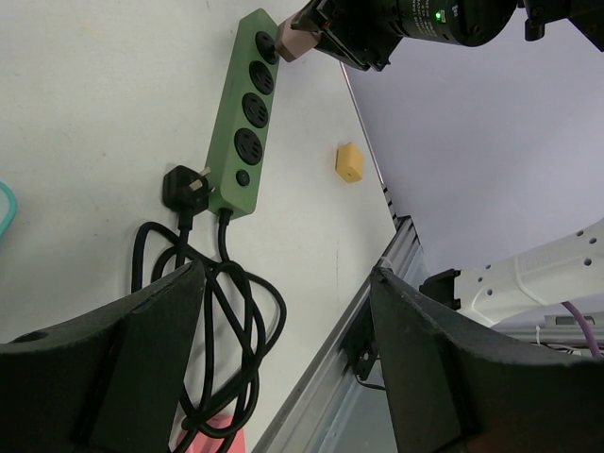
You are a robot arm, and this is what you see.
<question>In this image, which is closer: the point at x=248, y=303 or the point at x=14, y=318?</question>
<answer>the point at x=14, y=318</answer>
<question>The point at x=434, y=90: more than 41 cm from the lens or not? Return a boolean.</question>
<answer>true</answer>
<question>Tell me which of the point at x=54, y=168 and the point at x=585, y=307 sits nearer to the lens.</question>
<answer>the point at x=54, y=168</answer>
